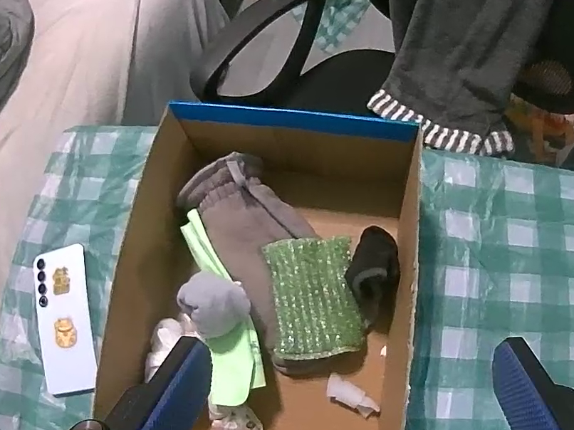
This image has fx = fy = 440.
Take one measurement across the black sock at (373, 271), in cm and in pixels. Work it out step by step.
True span: about 7.4 cm
Opposite edges: (358, 310), (389, 234)
Span in pixels = sqrt((389 - 358)^2 + (310 - 234)^2) = 82 px
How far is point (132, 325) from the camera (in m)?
0.330
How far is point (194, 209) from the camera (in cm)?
39.0
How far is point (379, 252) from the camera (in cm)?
35.9
